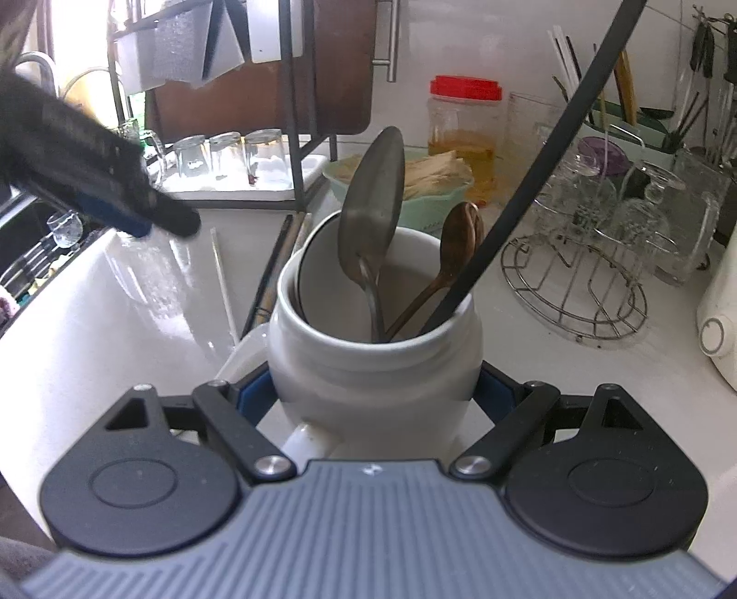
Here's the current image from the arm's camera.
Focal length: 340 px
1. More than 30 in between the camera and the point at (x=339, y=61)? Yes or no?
no
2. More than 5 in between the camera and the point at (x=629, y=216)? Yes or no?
yes
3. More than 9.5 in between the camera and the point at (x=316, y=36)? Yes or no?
yes
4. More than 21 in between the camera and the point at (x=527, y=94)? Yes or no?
no
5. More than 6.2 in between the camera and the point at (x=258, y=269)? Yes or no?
yes
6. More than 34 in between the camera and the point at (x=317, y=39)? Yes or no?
no
